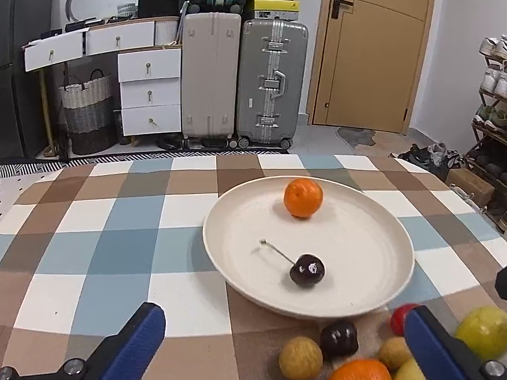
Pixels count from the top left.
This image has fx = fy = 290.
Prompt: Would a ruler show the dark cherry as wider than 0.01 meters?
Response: Yes

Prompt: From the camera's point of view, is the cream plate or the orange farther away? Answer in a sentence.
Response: My answer is the orange.

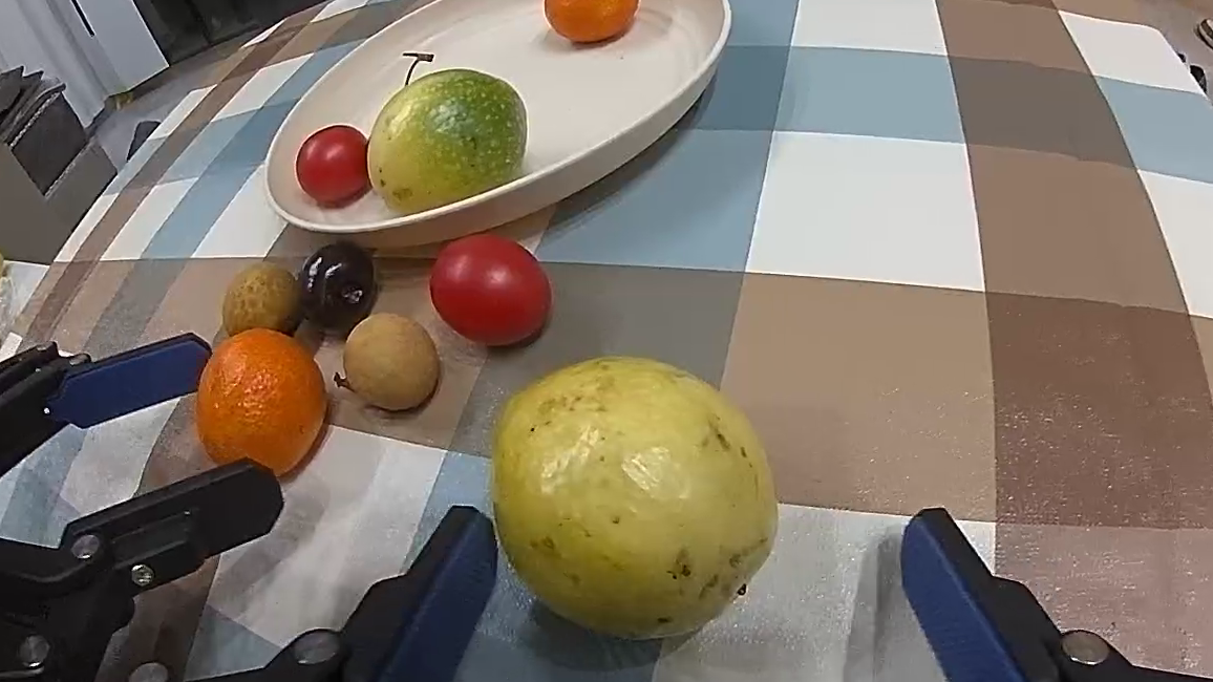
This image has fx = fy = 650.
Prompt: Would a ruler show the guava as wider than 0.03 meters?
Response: Yes

